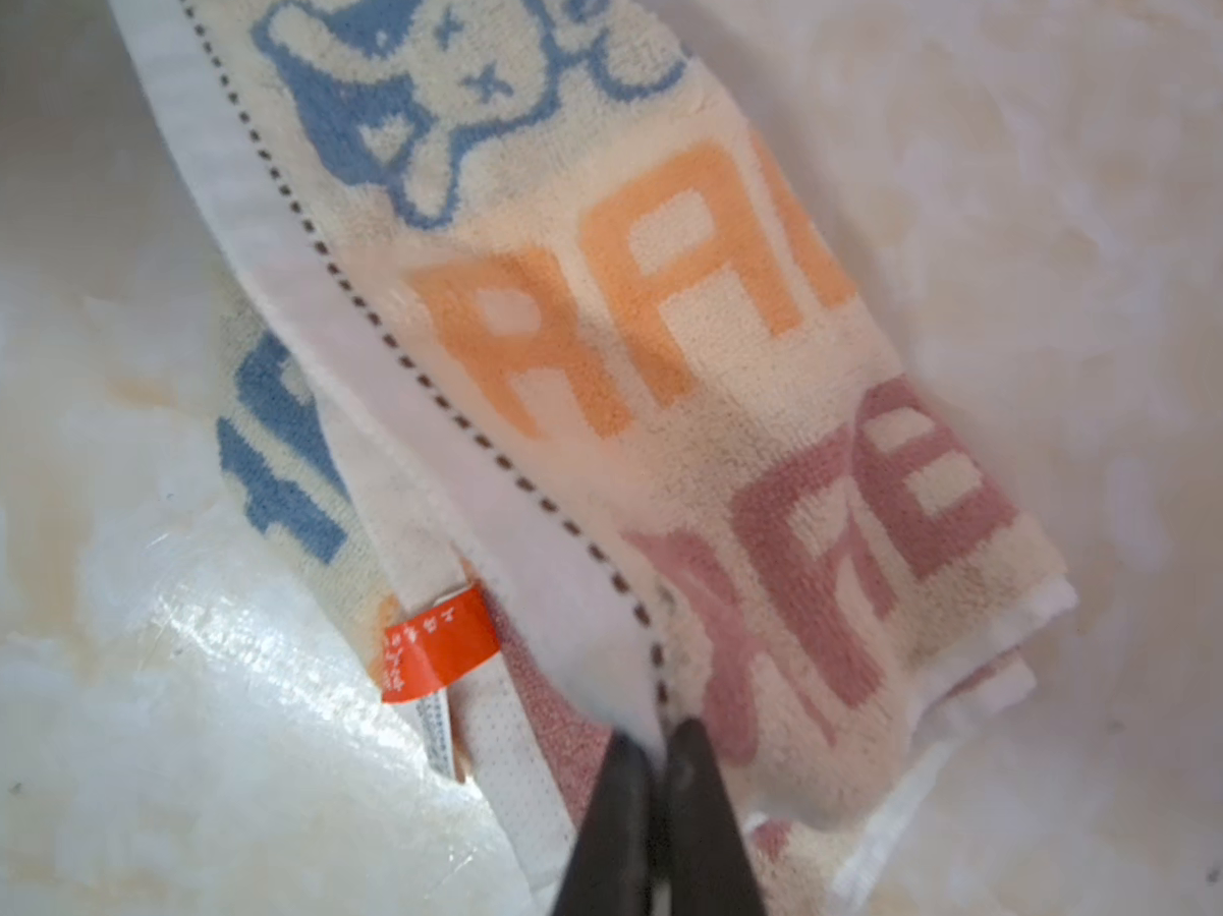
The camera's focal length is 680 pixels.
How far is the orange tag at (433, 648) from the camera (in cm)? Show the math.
True size ≈ 1.6 cm
Edges: (416, 616), (452, 683)
Apparent size = √((452 − 416)² + (683 − 616)²) = 76 px
Depth = focal length × true size ÷ apparent size = 680 × 1.6 ÷ 76 = 14.3 cm
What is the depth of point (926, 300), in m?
0.173
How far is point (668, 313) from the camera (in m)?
0.146
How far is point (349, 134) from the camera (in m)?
0.147
